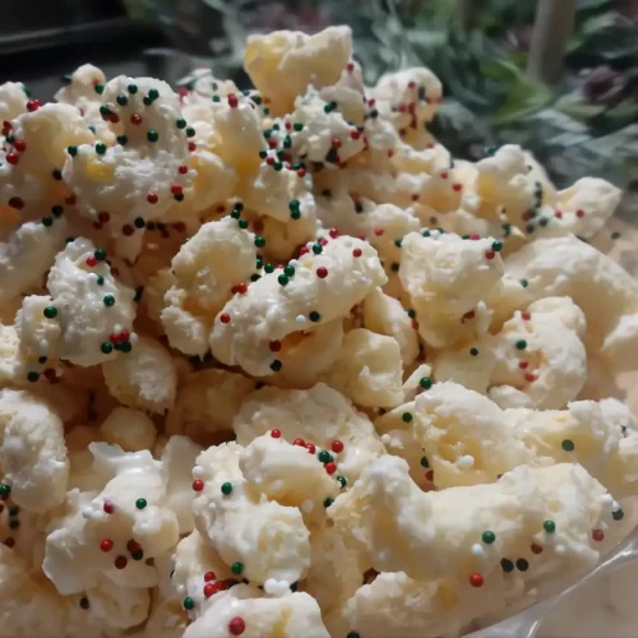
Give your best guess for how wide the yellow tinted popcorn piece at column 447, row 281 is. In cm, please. 1.6 centimetres
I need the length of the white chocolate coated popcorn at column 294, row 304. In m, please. It measures roughly 0.031 metres.
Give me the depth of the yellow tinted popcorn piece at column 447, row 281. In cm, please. 20.6 centimetres or so.
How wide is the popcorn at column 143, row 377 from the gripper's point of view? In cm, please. roughly 1.3 centimetres
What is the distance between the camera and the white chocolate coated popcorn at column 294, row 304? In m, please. Its depth is about 0.194 metres.
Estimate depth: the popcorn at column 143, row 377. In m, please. 0.197 metres from the camera.
